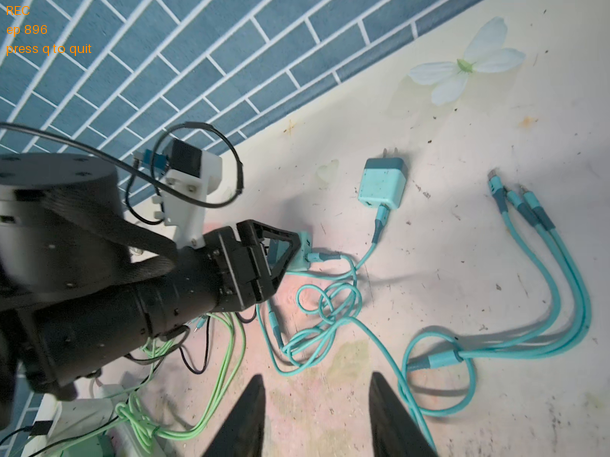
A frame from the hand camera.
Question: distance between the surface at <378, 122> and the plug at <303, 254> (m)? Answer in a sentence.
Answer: A straight line from the surface at <378, 122> to the plug at <303, 254> would be 0.186 metres long.

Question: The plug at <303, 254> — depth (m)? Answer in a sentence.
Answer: In camera coordinates, the plug at <303, 254> has a depth of 0.295 metres.

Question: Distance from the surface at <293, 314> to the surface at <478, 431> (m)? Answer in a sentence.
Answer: The distance separating the surface at <478, 431> and the surface at <293, 314> is roughly 0.183 metres.

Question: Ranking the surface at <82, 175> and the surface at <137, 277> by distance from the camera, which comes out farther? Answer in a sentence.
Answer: From the camera's viewpoint, the farther of the surface at <82, 175> and the surface at <137, 277> is the surface at <137, 277>.

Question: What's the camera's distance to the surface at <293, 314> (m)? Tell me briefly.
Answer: The depth of the surface at <293, 314> is 0.290 metres.

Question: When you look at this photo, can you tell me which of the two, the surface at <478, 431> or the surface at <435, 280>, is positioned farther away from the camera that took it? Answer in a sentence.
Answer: In this photo, of the surface at <478, 431> and the surface at <435, 280>, the more distant one is the surface at <435, 280>.

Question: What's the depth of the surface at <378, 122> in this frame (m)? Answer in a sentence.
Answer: The surface at <378, 122> appears at a camera distance of 0.334 metres.

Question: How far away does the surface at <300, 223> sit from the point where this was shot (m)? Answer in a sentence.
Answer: From the viewpoint of this photo, the surface at <300, 223> is 0.339 metres away.

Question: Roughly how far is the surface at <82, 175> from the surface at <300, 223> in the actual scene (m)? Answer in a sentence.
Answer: Measured point to point, the surface at <82, 175> and the surface at <300, 223> are 0.232 metres apart.

